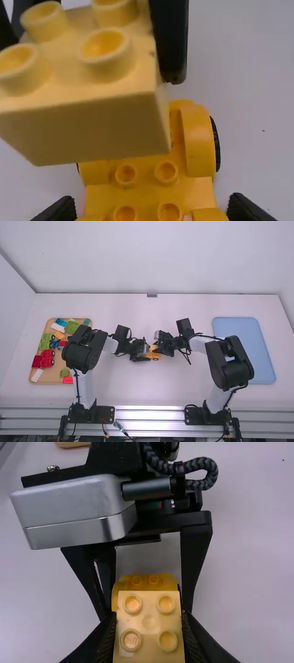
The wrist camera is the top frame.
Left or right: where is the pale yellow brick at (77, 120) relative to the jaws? The answer is left.
